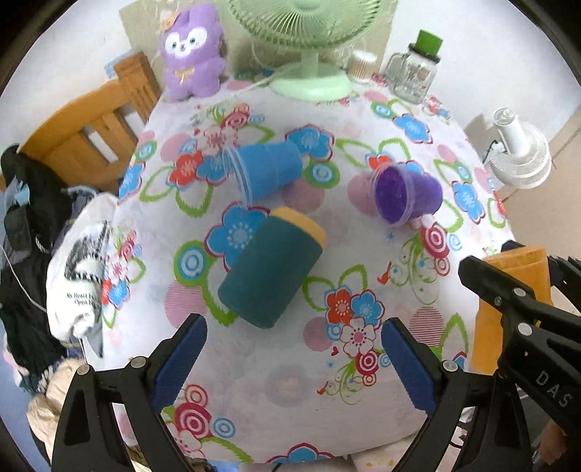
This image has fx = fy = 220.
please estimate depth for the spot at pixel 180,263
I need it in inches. 10.2 inches
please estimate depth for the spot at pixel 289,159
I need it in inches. 9.7 inches
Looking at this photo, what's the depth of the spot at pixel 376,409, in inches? 8.1 inches
